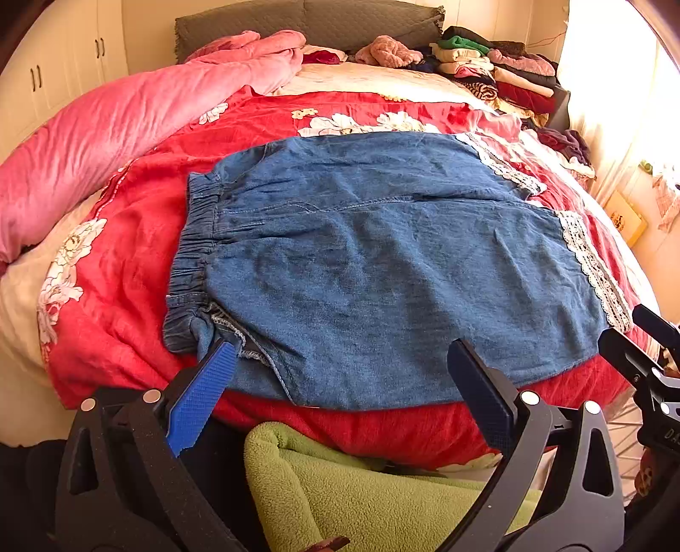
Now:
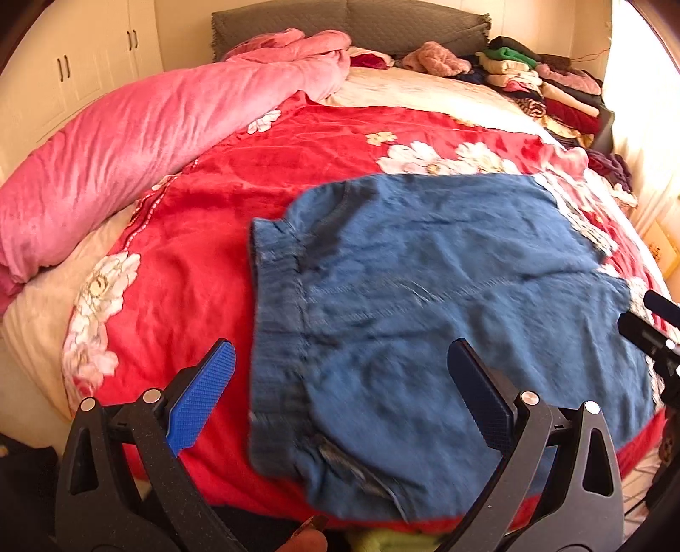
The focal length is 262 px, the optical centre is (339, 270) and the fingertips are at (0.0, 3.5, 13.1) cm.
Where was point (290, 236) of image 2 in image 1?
[216, 182]
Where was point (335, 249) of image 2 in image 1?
[244, 183]
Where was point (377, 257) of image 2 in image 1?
[280, 190]
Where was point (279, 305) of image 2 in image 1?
[199, 222]
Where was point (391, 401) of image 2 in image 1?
[274, 281]
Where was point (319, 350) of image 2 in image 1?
[221, 246]
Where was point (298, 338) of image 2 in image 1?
[208, 241]
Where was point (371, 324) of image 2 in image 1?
[263, 226]
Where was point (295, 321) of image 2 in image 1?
[208, 230]
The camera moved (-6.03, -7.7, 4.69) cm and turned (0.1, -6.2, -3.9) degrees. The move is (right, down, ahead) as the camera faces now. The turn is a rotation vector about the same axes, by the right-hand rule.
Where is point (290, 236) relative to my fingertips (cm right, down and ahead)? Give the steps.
Match in image 1: (216, 182)
Lens distortion: too large to triangulate
Estimated depth ≈ 22.6 cm
Right of the camera ≈ -4.3 cm
Down from the camera ≈ -3.1 cm
Offset = (right, down, depth) − fingertips = (-4.3, -3.1, 22.6) − (0.0, 3.5, 13.1) = (-4.3, -6.6, 9.5) cm
Between the fingers? no
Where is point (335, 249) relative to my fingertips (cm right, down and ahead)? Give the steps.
Match in image 1: (244, 183)
Lens distortion: too large to triangulate
Estimated depth ≈ 20.9 cm
Right of the camera = (x − centre x) × depth / focal length = (335 − 339) × 20.9 / 262 = -0.3 cm
Down from the camera = (y − centre y) × depth / focal length = (249 − 270) × 20.9 / 262 = -1.7 cm
Offset = (right, down, depth) − fingertips = (-0.3, -1.7, 20.9) − (0.0, 3.5, 13.1) = (-0.3, -5.2, 7.8) cm
Between the fingers? no
